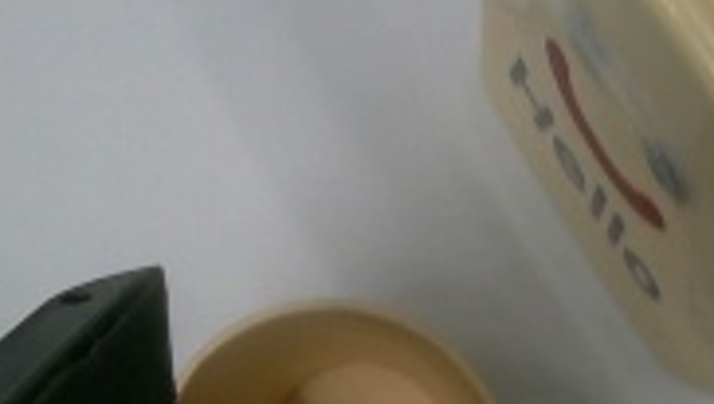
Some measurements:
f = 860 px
Range to point (331, 143), in centimeters?

~27.0 centimeters

Range to point (52, 335), in centimeters?

~8.1 centimeters

Range to point (100, 123), in centimeters?

~27.7 centimeters

Range to point (559, 1), in centimeters?

~14.8 centimeters

Range to point (37, 49), in centimeters?

~28.4 centimeters

Range to point (394, 331), in centimeters?

~18.9 centimeters

